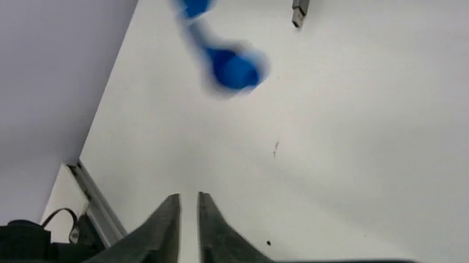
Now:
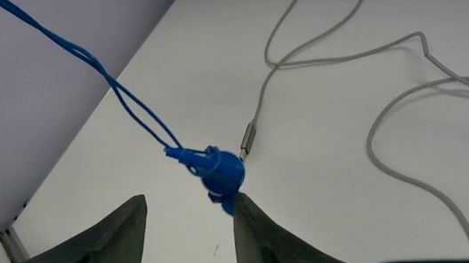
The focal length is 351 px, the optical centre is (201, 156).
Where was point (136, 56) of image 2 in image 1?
out of view
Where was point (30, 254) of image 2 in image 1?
[96, 183]
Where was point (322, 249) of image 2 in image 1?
[427, 121]
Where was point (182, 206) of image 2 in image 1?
[231, 103]
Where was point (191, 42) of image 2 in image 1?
out of view
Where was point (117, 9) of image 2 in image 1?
out of view
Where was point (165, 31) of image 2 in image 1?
out of view
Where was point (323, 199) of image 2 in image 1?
[423, 49]
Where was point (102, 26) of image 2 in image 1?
out of view
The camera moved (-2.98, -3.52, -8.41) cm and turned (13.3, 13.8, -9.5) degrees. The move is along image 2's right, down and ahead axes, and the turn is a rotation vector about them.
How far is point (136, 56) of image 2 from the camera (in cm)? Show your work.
Same point in image 1: out of view, so can't triangulate
Depth ~ 71.5 cm
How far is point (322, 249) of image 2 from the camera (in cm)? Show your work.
Same point in image 1: (427, 121)
Lens distortion: small
Corrected for the turn = (427, 121) rotated by (-13.3, -13.8, 9.5) degrees = (320, 230)
Parallax in y = 230 - 249 = -19 px
Pixels from centre = 230 - 156 = 74 px
Depth = (focal length * move down - pixels from centre * move ahead) / parallax = (351 * (-3.52) - 74 * (-8.41)) / (-19) = (-1235.52 - (-622.34)) / (-19) = -613.18 / (-19) = 32.3 cm
